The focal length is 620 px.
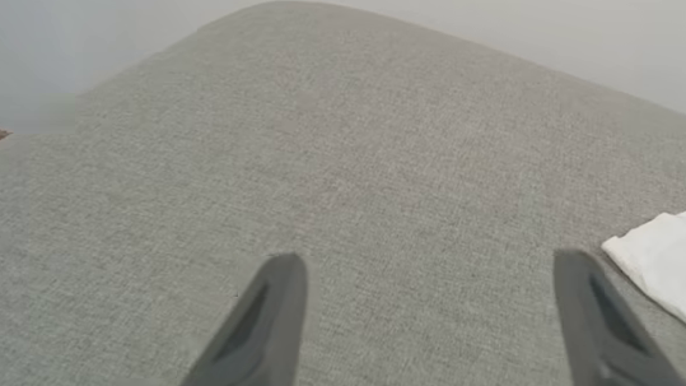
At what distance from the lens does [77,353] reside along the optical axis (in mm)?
222

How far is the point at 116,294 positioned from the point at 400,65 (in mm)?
242

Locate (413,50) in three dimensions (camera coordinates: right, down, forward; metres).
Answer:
(0.050, -0.101, 0.439)

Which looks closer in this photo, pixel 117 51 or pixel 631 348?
pixel 631 348

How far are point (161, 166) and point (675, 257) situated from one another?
0.807ft

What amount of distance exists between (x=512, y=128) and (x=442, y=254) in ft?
0.42

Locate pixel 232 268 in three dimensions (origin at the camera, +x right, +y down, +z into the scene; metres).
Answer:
(-0.043, 0.030, 0.254)

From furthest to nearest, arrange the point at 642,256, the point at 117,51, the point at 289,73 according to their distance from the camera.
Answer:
the point at 117,51 > the point at 289,73 > the point at 642,256

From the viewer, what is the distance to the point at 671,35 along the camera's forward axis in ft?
1.83

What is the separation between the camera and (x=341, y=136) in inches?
13.13

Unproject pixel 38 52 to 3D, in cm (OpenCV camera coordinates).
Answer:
(-38.5, -17.9, 86.0)

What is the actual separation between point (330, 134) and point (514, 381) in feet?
0.55

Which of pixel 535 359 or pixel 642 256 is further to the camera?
pixel 642 256

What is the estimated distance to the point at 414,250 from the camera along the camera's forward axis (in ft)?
0.88

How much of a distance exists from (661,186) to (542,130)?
0.251ft

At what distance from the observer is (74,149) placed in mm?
317

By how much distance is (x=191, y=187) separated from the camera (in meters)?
0.29

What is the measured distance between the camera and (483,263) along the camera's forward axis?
10.44 inches

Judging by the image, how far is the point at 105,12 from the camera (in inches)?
31.89

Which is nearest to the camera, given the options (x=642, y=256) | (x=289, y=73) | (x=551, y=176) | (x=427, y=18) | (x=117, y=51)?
(x=642, y=256)

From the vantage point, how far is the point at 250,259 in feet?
0.85

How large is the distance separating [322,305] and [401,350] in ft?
0.12

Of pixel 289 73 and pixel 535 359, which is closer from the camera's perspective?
pixel 535 359
